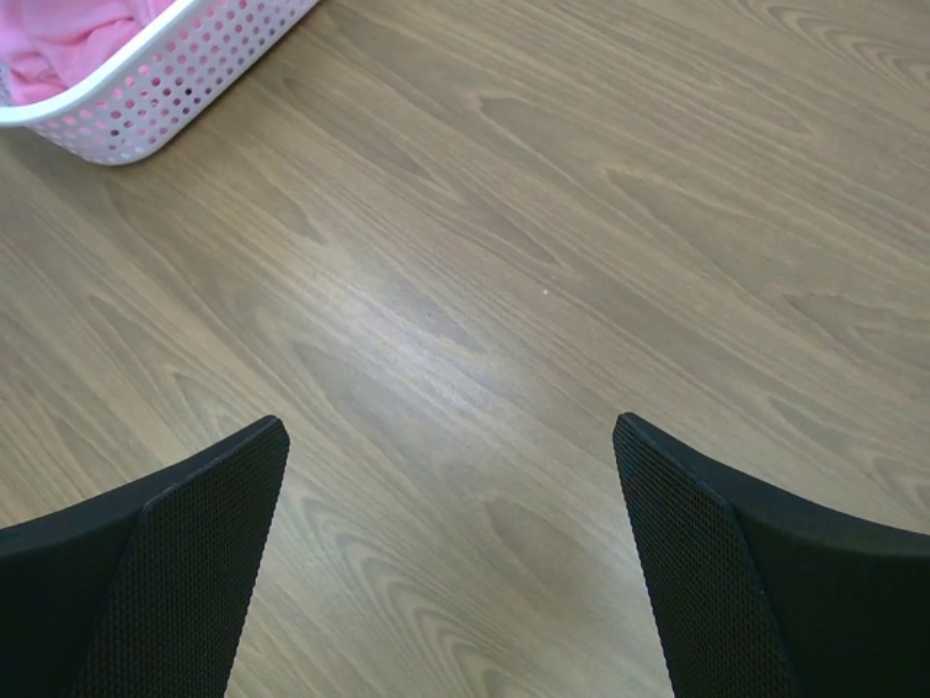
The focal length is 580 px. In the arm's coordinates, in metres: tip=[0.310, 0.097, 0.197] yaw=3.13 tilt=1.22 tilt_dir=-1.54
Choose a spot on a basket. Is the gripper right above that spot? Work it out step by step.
Basket: at (179, 64)
Going straight down, the gripper lands at: (499, 496)
Gap right in the picture ≈ -0.203 m
Gap up in the picture ≈ 0.283 m
Picture right, in the arm's axes = (cos(yaw), sin(yaw)) = (cos(3.13), sin(3.13)) = (-1.000, 0.012)
Picture up, in the arm's axes = (-sin(yaw), cos(yaw)) = (-0.012, -1.000)
Move = gap right × picture right + gap up × picture up = -0.203 × (-1.000, 0.012) + 0.283 × (-0.012, -1.000) = (0.200, -0.285) m
Target = tip + move = (0.310, 0.097) + (0.200, -0.285) = (0.510, -0.188) m
Distance to move = √(0.200² + (-0.285)²) = 0.348 m
Lined up (within 0.02 m)? 0.348 ≥ 0.02, so no
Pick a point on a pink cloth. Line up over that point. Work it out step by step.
Pink cloth: at (55, 42)
Going straight down, the gripper lands at: (499, 496)
Gap right in the picture ≈ -0.294 m
Gap up in the picture ≈ 0.307 m
Picture right, in the arm's axes = (cos(yaw), sin(yaw)) = (cos(3.13), sin(3.13)) = (-1.000, 0.012)
Picture up, in the arm's axes = (-sin(yaw), cos(yaw)) = (-0.012, -1.000)
Move = gap right × picture right + gap up × picture up = -0.294 × (-1.000, 0.012) + 0.307 × (-0.012, -1.000) = (0.290, -0.311) m
Target = tip + move = (0.310, 0.097) + (0.290, -0.311) = (0.600, -0.214) m
Distance to move = √(0.290² + (-0.311)²) = 0.425 m
Lined up already (within 0.02 m)? 0.425 ≥ 0.02, so no
